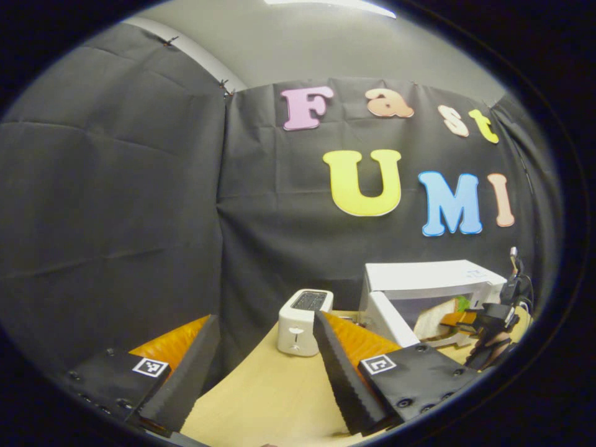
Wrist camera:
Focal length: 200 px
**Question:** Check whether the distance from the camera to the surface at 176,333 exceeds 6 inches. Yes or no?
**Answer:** No

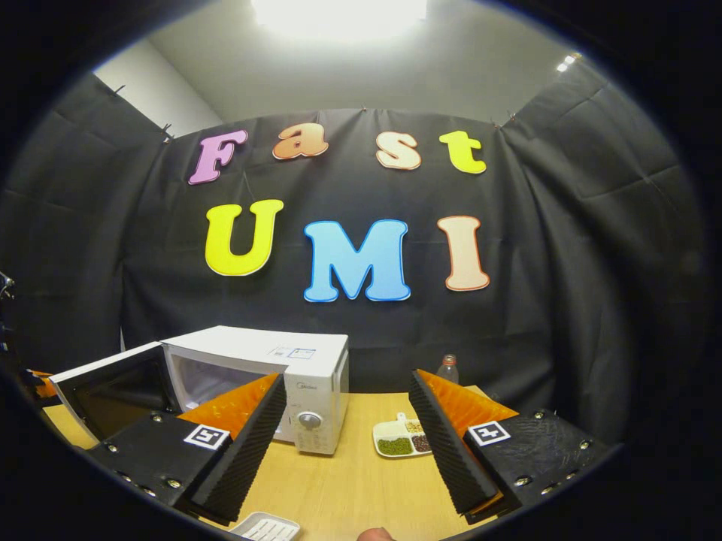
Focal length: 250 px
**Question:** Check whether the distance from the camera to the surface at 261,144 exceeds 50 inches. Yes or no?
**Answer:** No

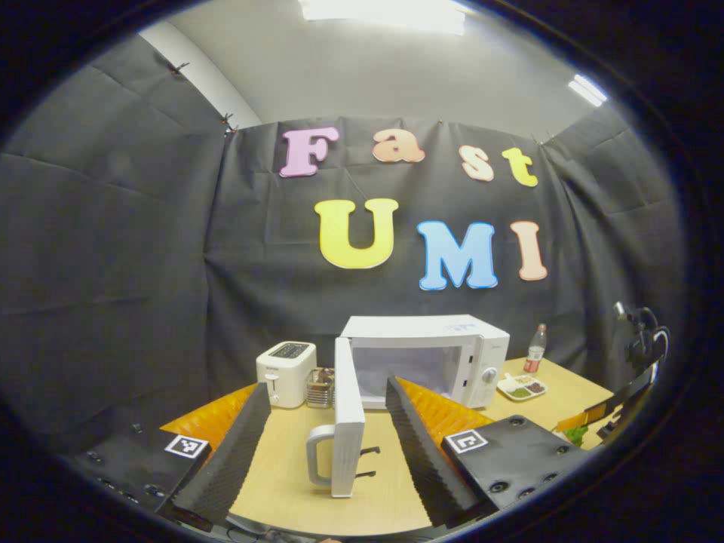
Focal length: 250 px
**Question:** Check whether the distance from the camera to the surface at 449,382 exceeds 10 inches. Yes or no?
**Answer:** Yes

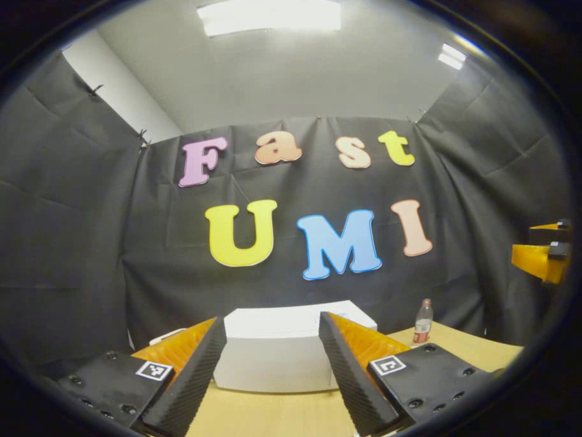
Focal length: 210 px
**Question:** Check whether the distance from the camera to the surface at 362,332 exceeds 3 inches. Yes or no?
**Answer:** Yes

